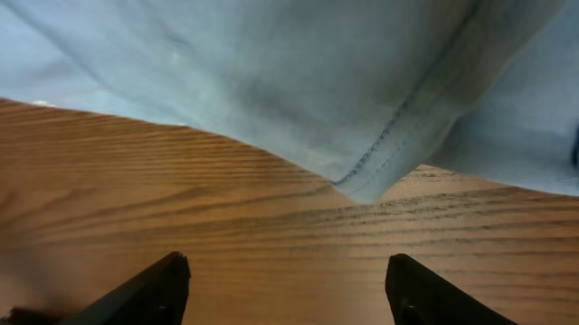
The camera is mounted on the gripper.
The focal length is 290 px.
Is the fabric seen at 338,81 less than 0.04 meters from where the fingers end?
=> No.
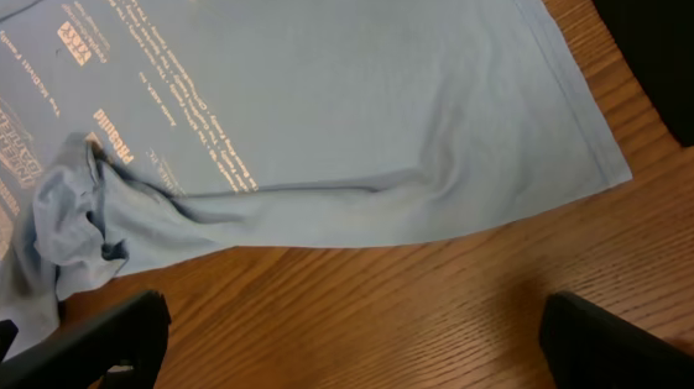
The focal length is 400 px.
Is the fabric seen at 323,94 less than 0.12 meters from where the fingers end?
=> No.
